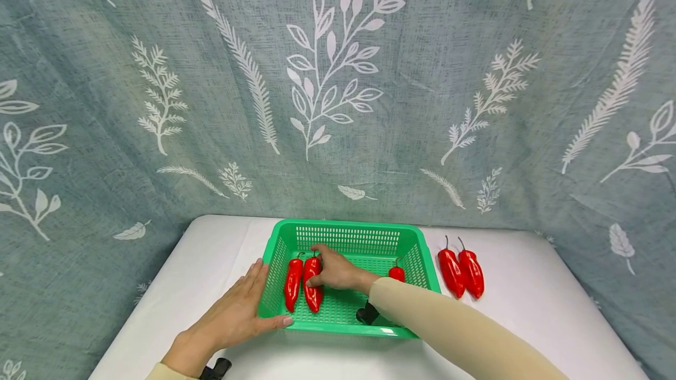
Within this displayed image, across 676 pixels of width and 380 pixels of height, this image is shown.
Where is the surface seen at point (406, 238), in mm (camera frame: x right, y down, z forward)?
(163, 128, 630)

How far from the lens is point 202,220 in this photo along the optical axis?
0.77 metres

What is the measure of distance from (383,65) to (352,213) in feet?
1.36

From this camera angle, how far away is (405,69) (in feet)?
1.39

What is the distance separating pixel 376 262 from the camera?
2.142ft

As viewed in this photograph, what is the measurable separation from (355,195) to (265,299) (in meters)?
0.32

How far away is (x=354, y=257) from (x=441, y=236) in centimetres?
26.0

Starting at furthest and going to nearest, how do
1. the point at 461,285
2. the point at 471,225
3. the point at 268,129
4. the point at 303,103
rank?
the point at 471,225 → the point at 461,285 → the point at 268,129 → the point at 303,103

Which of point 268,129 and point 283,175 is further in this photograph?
point 283,175

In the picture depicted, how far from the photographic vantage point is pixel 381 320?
0.48 m

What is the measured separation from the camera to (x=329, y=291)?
1.983 ft

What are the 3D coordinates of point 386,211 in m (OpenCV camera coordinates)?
(0.128, 0.062, 0.700)

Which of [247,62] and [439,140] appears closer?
[247,62]

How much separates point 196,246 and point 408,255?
54.0 cm

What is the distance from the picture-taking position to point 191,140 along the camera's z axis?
0.57m

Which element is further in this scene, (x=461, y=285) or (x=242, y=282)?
(x=461, y=285)

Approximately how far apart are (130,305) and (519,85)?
2.998 feet

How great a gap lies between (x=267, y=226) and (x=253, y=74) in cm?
46.9

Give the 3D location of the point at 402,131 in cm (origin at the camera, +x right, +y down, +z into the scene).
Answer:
(12.7, -12.8, 52.2)

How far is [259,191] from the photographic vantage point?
69.4 cm

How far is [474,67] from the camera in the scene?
0.44m

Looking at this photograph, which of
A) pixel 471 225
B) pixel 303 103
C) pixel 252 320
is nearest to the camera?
pixel 252 320

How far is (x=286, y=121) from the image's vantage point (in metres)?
0.50
